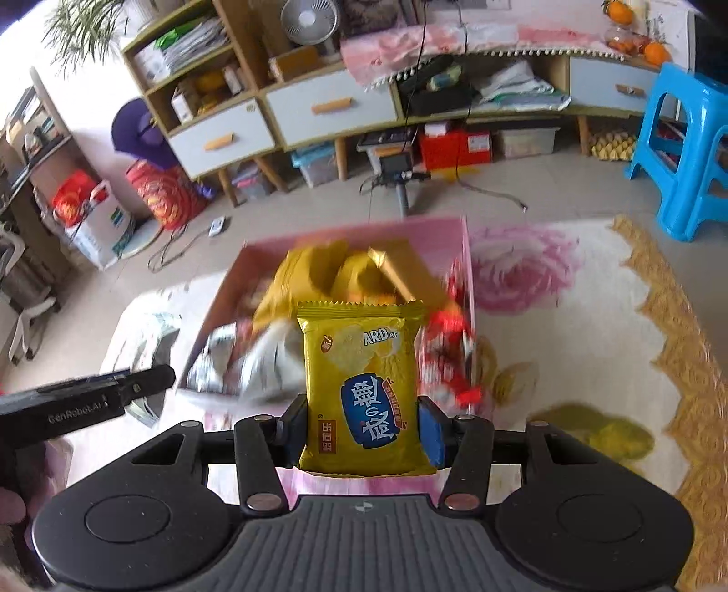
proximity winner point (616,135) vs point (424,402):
Point (424,402)
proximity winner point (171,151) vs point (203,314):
Point (203,314)
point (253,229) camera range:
1075 mm
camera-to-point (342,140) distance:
987 mm
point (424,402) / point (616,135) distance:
1390 mm
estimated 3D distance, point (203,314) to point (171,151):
1037 mm
